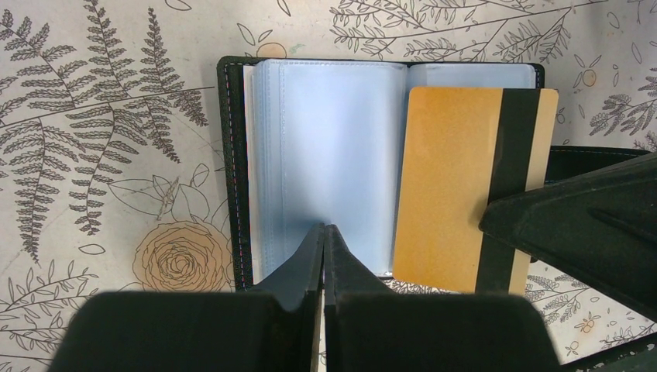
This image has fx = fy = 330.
(1) i need the depth for the spot at (302, 148)
(Unit: cm)
Solution: 13.8
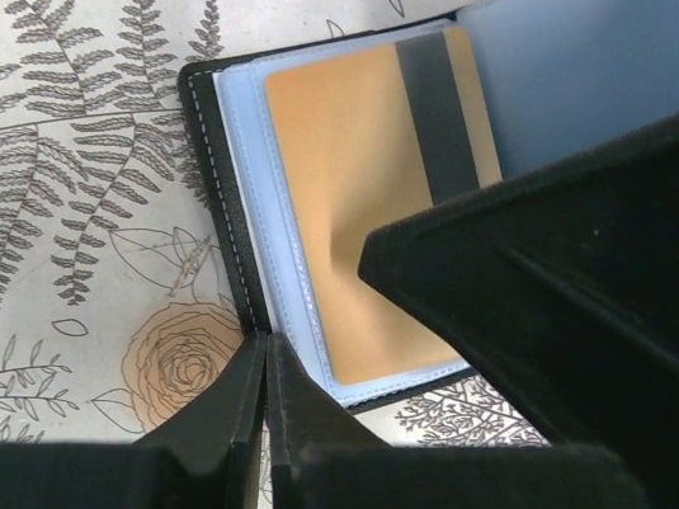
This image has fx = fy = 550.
(2) i need the depth for the spot at (83, 375)
(Unit: cm)
Solution: 13.9
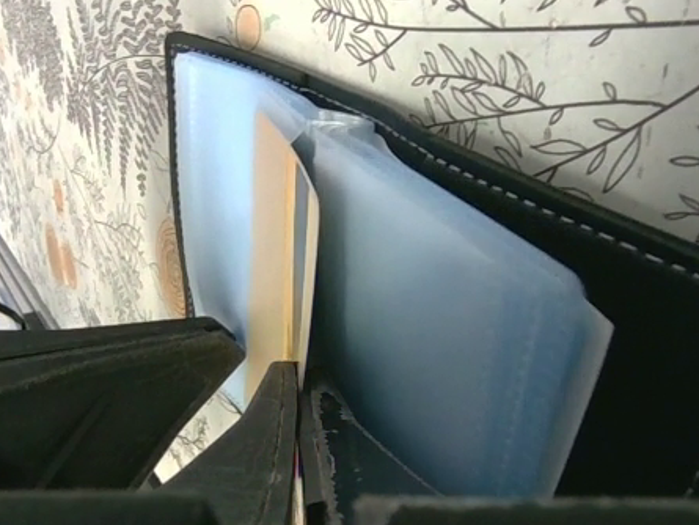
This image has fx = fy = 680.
(3) i need the depth for the spot at (429, 203)
(Unit: cm)
Solution: 10.8
